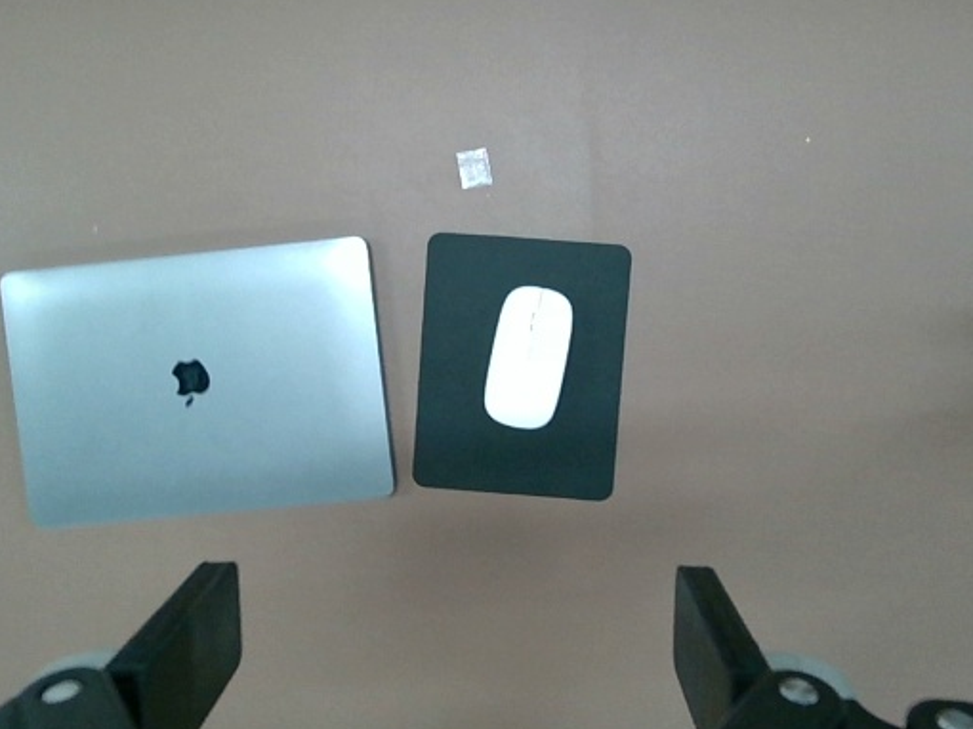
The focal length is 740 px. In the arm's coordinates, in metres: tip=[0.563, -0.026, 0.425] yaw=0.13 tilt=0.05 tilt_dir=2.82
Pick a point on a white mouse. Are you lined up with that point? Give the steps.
White mouse: pixel (531, 342)
Going straight down, the gripper lands at: (516, 345)
Error right in the picture ≈ 0.012 m
Error up in the picture ≈ 0.002 m
Picture right, in the arm's axes = (cos(yaw), sin(yaw)) = (cos(0.13), sin(0.13)) = (0.992, 0.130)
Picture up, in the arm's axes = (-sin(yaw), cos(yaw)) = (-0.130, 0.992)
Move = error right · picture right + error up · picture up = 0.012 · (0.992, 0.130) + 0.002 · (-0.130, 0.992) = (0.012, 0.004) m
Target = tip + move = (0.563, -0.026) + (0.012, 0.004) = (0.575, -0.022) m
Distance to move = √(0.012² + 0.004²) = 0.013 m
Lined up (within 0.02 m)? 0.013 < 0.02, so yes
